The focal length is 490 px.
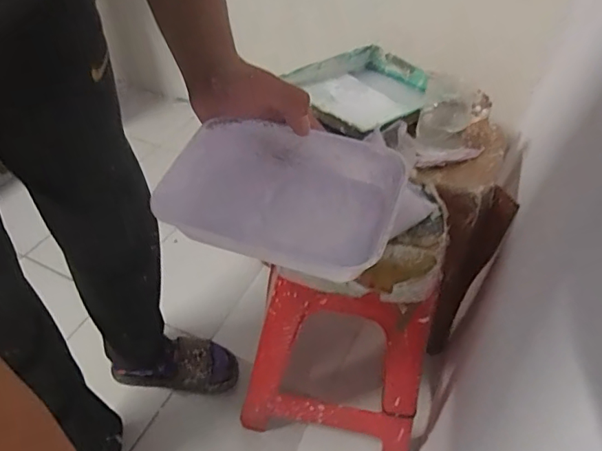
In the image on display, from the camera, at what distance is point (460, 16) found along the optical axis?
2.19m

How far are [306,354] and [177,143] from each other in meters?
1.14

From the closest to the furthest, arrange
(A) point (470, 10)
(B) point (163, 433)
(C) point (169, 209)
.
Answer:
(C) point (169, 209)
(B) point (163, 433)
(A) point (470, 10)

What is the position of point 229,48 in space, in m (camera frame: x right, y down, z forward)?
(-0.062, -0.154, 0.428)

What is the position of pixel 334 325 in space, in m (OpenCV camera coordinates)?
(0.081, 0.241, 1.188)

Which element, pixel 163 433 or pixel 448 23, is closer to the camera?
pixel 163 433

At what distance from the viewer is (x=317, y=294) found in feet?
2.46

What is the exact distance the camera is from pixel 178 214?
372 mm

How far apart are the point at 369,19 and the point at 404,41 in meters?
0.20

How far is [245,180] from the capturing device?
40.1 cm

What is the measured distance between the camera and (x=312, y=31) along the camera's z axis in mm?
2372

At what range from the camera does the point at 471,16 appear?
216.7 cm

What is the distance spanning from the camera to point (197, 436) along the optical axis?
3.427ft

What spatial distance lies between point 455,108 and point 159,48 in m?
1.36

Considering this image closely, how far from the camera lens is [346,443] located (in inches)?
42.53

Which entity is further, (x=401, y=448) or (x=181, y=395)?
(x=181, y=395)

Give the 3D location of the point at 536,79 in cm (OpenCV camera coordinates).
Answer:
(90.8, -56.5, 193.0)

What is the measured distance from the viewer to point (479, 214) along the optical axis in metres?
0.96

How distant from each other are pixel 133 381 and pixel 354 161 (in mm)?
928

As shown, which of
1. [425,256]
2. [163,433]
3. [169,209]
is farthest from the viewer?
[163,433]

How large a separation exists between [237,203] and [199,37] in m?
0.16

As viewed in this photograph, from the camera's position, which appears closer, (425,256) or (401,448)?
(425,256)

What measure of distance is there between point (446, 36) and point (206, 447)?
76.83 inches
